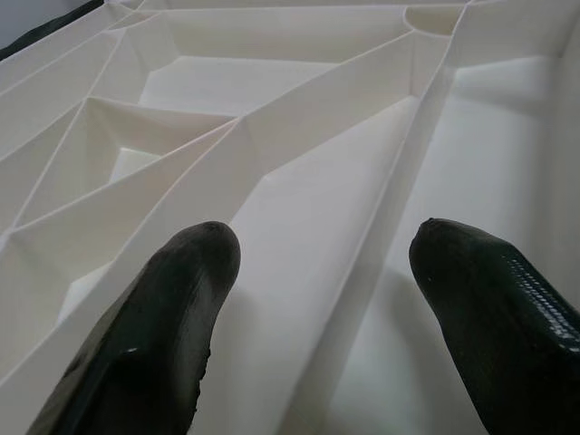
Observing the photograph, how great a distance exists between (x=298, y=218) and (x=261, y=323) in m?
0.05

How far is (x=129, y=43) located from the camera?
24.3 cm

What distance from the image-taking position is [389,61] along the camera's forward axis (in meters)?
0.17

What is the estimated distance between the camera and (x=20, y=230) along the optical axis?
0.13 meters

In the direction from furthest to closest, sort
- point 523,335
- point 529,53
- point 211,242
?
point 529,53
point 211,242
point 523,335

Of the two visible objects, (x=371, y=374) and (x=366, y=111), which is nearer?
(x=371, y=374)

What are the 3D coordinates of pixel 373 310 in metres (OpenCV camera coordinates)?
(0.024, 0.029, 0.114)

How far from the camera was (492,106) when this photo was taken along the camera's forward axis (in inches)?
6.77

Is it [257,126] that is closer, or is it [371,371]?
[371,371]

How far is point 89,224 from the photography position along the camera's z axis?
13.8 centimetres

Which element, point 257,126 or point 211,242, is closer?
point 211,242

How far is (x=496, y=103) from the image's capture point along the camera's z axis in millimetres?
173

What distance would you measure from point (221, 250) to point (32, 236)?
0.09 m

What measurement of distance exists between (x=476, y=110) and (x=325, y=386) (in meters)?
0.14

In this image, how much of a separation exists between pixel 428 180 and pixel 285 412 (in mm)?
101

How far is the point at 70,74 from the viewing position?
227 mm

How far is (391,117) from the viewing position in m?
0.18

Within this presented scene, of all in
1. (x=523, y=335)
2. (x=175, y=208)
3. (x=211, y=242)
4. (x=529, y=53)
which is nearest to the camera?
(x=523, y=335)

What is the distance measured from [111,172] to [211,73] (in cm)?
9.8

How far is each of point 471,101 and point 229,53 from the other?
0.515 feet

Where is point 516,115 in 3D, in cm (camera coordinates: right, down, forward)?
(9.9, -4.5, 16.5)

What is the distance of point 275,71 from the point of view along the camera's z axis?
0.23 m

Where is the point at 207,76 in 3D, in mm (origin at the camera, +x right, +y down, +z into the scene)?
(-58, -93, 243)
